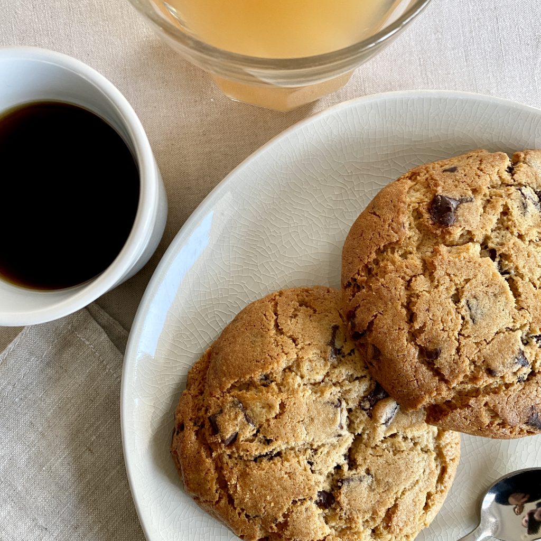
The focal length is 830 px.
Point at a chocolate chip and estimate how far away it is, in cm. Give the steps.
Pixel: (446, 208)
Edge pixels: (430, 217), (471, 197)
Size in the image = sqrt((471 - 430)^2 + (217 - 197)^2) = 46 px
True size ≈ 1.4 cm
Distance from the camera = focal length * true size / size in the image = 830 * 1.4 / 46 = 25.3 cm
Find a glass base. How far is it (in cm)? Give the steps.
Pixel: (279, 92)
Edge pixels: (225, 93), (348, 80)
Size in the image = sqrt((348 - 225)^2 + (93 - 80)^2) = 124 px
True size ≈ 4.3 cm
Distance from the camera = focal length * true size / size in the image = 830 * 4.3 / 124 = 28.8 cm
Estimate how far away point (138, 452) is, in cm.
28.2
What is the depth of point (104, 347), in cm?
30.2
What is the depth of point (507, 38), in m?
0.31
